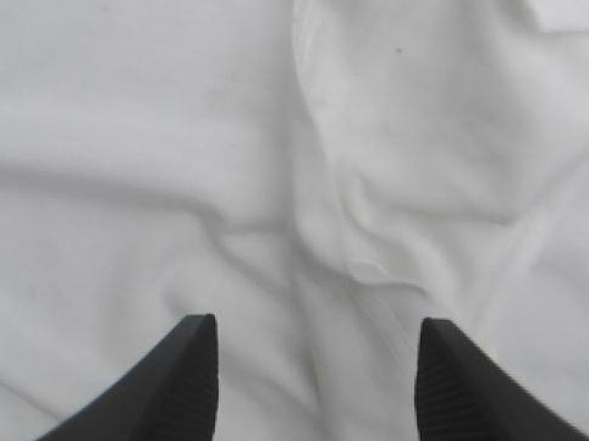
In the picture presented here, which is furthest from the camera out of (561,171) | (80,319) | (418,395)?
(80,319)

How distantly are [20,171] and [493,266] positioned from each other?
0.527ft

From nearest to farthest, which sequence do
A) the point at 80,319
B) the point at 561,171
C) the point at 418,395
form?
1. the point at 418,395
2. the point at 561,171
3. the point at 80,319

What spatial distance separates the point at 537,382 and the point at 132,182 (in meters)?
0.144

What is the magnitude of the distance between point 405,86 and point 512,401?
10.7 centimetres

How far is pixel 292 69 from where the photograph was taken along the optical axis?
7.04 inches

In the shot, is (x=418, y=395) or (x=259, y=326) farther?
(x=259, y=326)

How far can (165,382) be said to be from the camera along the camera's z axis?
0.092m

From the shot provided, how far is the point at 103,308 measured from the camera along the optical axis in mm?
219

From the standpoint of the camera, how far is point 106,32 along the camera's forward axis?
0.623 ft

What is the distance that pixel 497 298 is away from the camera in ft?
0.603

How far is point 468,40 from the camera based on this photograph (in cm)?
16.4

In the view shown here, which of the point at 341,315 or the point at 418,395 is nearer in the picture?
the point at 418,395

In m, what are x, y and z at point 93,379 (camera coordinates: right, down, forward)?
(-0.074, 0.058, 0.228)

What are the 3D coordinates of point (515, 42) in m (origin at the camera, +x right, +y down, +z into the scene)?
(0.060, -0.048, 0.162)

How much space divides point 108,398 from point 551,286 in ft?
0.449

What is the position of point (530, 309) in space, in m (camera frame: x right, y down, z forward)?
(0.071, 0.027, 0.182)

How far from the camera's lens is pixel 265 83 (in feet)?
0.597

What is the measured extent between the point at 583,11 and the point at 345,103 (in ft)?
0.221

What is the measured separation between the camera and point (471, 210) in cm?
17.8

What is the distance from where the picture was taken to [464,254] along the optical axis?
0.183 metres
